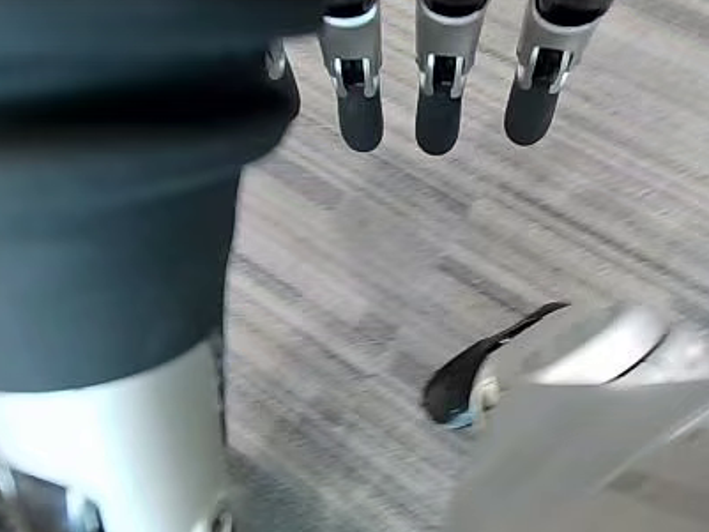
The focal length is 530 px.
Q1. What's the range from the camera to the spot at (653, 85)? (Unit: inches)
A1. Maybe 22.0 inches.

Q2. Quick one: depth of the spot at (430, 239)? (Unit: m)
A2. Maybe 0.584 metres.

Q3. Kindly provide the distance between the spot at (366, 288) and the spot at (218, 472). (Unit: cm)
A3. That's roughly 49.6 centimetres.

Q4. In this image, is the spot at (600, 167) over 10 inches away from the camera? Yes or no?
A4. Yes

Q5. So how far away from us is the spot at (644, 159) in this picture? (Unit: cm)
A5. The camera is 54.5 centimetres from the spot at (644, 159).

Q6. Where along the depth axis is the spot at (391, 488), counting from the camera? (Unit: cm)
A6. Somewhere near 53.3 centimetres.

